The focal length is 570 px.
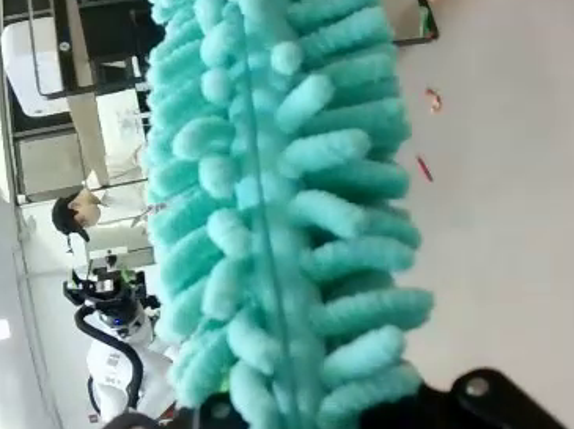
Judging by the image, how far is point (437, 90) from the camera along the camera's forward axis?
532mm

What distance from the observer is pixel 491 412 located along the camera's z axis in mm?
110

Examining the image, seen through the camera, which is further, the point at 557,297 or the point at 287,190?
the point at 557,297

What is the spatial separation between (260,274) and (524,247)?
399 millimetres

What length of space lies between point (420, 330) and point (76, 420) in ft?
20.425

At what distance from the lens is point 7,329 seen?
4.747 m

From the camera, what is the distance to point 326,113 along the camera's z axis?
12.7 centimetres

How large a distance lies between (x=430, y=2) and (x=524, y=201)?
0.210m

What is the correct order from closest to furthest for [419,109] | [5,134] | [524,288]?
[524,288], [419,109], [5,134]

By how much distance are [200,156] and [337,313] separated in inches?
1.85

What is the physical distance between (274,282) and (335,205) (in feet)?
0.069

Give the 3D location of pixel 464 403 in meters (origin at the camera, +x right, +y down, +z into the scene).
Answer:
(0.039, 0.042, 0.115)

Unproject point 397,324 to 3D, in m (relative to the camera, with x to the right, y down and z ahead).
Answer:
(0.024, 0.025, 0.123)

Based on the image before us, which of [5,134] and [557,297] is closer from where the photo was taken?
[557,297]

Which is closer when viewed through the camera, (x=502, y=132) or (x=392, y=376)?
(x=392, y=376)

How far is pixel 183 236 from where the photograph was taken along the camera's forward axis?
134 mm

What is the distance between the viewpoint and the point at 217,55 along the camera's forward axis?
0.419 ft

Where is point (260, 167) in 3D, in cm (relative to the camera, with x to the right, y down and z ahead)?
(-0.6, -1.0, 12.4)

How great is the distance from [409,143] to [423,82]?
3.12 inches

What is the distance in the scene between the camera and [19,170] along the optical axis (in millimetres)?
5081

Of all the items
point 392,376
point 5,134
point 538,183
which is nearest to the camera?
point 392,376

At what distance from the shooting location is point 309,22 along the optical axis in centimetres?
13.0

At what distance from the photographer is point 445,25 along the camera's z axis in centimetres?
49.3
